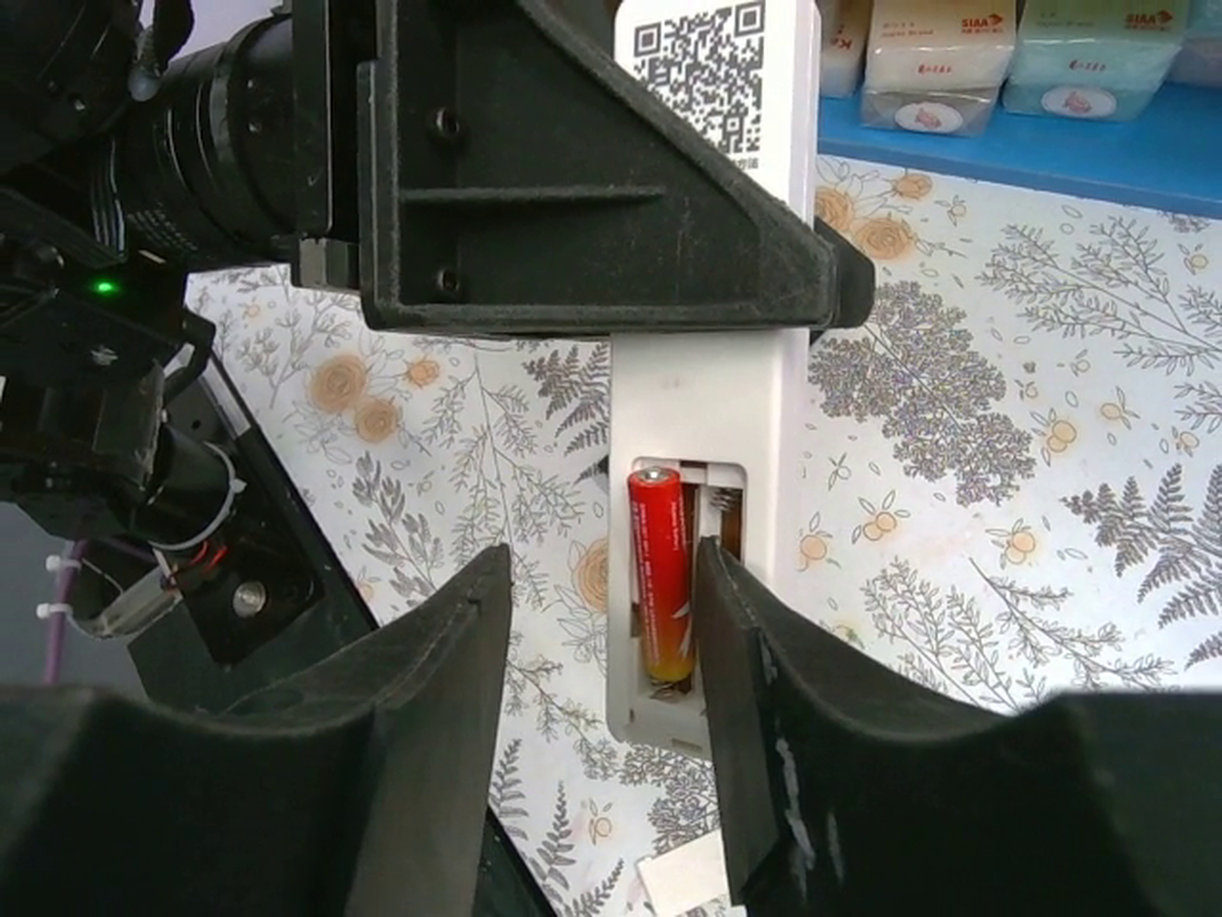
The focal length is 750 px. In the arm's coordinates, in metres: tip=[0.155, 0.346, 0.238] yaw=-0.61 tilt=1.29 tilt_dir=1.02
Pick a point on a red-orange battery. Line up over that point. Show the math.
Red-orange battery: pixel (655, 488)
Spot straight below the gripper: (609, 568)
Error right in the image ≈ 0.013 m
Error up in the image ≈ 0.010 m
Image right, in the arm's axes = (cos(yaw), sin(yaw)) = (cos(-0.61), sin(-0.61)) = (0.820, -0.573)
Image up, in the arm's axes = (-sin(yaw), cos(yaw)) = (0.573, 0.820)
Move = error right × image right + error up × image up = 0.013 × (0.820, -0.573) + 0.010 × (0.573, 0.820) = (0.016, 0.001) m
Goal = tip + move = (0.155, 0.346) + (0.016, 0.001) = (0.171, 0.347) m
Distance to move = √(0.016² + 0.001²) = 0.016 m
Lined up to begin with (within 0.02 m)? 0.016 < 0.02, so yes
